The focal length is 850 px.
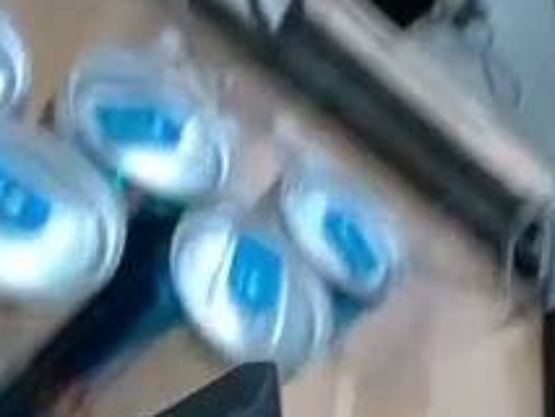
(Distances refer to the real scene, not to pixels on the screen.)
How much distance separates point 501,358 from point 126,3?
0.321 metres

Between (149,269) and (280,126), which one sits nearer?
(149,269)

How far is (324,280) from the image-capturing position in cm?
26.2

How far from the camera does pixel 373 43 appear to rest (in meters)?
0.694

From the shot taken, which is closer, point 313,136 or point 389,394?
point 389,394

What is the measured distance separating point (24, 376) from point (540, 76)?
145.48 inches

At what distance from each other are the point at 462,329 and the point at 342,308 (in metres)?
0.292

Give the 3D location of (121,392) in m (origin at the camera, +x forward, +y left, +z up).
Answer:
(0.240, 0.041, -0.050)

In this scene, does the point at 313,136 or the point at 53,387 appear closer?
the point at 53,387

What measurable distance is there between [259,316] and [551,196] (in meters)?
0.533

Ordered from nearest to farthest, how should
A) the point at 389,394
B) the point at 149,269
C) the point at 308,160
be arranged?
1. the point at 149,269
2. the point at 389,394
3. the point at 308,160

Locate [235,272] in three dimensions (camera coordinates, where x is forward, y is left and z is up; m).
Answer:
(0.241, 0.011, -0.018)

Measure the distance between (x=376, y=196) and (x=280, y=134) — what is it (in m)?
0.078

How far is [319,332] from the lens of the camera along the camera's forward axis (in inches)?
9.58

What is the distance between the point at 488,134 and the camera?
724 mm

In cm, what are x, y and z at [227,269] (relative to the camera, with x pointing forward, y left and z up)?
(24.0, 1.3, -1.7)

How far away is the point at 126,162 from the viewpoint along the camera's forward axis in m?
0.243

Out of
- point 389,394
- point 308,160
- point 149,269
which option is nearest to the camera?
point 149,269

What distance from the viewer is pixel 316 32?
629 mm

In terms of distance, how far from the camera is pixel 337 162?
0.573 meters

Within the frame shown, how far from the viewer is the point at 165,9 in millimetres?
562

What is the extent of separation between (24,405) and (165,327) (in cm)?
6.5

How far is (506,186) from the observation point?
0.666 meters
